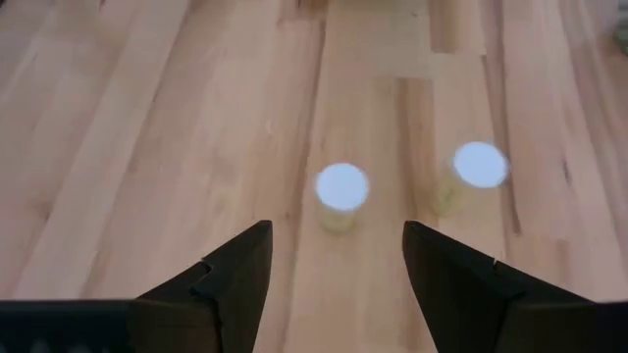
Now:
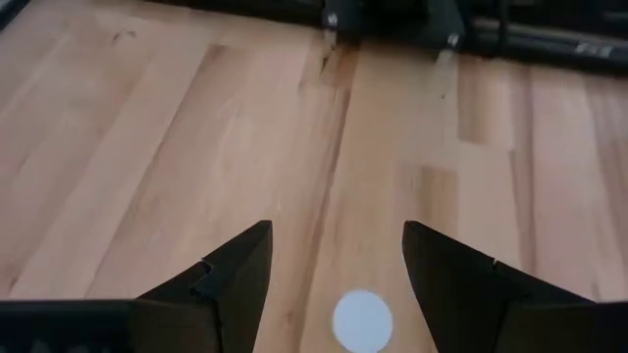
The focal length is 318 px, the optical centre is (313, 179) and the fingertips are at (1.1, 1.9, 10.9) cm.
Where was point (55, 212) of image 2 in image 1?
[71, 157]
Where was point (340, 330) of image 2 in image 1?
[324, 194]
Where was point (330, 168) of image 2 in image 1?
[312, 92]
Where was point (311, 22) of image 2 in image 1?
out of view
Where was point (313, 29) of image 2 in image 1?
out of view
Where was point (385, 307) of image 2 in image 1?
[363, 176]
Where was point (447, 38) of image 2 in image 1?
out of view
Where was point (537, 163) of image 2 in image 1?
[508, 64]
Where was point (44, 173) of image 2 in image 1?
[56, 127]
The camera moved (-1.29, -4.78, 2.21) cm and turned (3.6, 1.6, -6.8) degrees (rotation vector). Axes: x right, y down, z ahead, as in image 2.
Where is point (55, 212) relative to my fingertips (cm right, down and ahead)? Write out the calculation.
Same point in image 1: (71, 157)
Lens distortion: small
Corrected for the turn = (71, 157) rotated by (-3.6, -1.6, 6.8) degrees = (61, 147)
Disparity in y = 147 - 212 = -65 px
Pixels from centre = 147 - 179 = -32 px
Depth = (focal length * move down - pixels from centre * move ahead) / disparity = (318 * (-4.78) - (-32) * 2.21) / (-65) = (-1520.04 - (-70.72)) / (-65) = -1449.32 / (-65) = 22.3 cm
Right of the camera ~ -18.3 cm
Down from the camera ~ 2.4 cm
Offset = (right, down, depth) - fingertips = (-18.3, 2.4, 22.3) - (1.1, 1.9, 10.9) = (-19.4, 0.5, 11.4) cm
Between the fingers? no
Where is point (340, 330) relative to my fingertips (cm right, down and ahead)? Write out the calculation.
Same point in image 1: (324, 194)
Lens distortion: small
Corrected for the turn = (324, 194) rotated by (-3.6, -1.6, 6.8) degrees = (312, 215)
Disparity in y = 215 - 330 = -115 px
Pixels from centre = 215 - 179 = 36 px
Depth = (focal length * move down - pixels from centre * move ahead) / disparity = (318 * (-4.78) - 36 * 2.21) / (-115) = (-1520.04 - 79.56) / (-115) = -1599.6 / (-115) = 13.9 cm
Right of the camera = (x - centre x) * depth / focal length = (340 - 313) * 13.9 / 318 = 1.2 cm
Down from the camera = (y - centre y) * depth / focal length = (330 - 179) * 13.9 / 318 = 6.6 cm
Offset = (right, down, depth) - fingertips = (1.2, 6.6, 13.9) - (1.1, 1.9, 10.9) = (0.1, 4.7, 3.0) cm
Between the fingers? no
